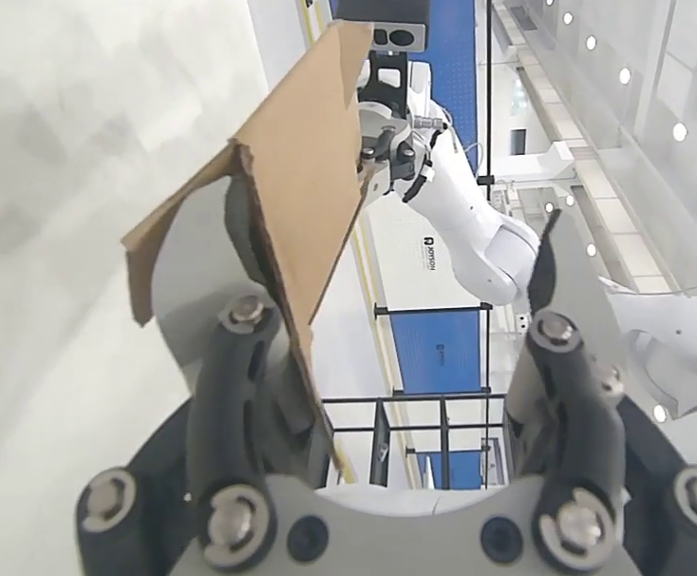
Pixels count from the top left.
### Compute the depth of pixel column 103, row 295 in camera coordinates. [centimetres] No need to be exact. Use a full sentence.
The camera sees pixel column 103, row 295 at a depth of 33cm.

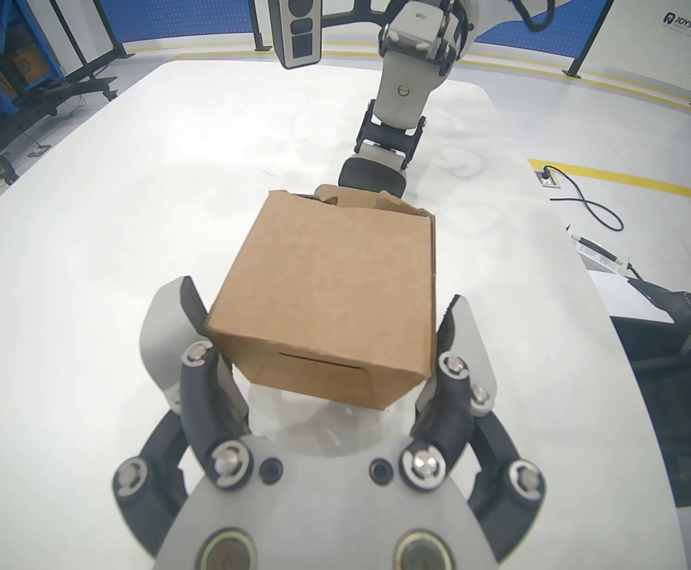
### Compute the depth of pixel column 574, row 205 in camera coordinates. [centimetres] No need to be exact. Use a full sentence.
The camera sees pixel column 574, row 205 at a depth of 114cm.

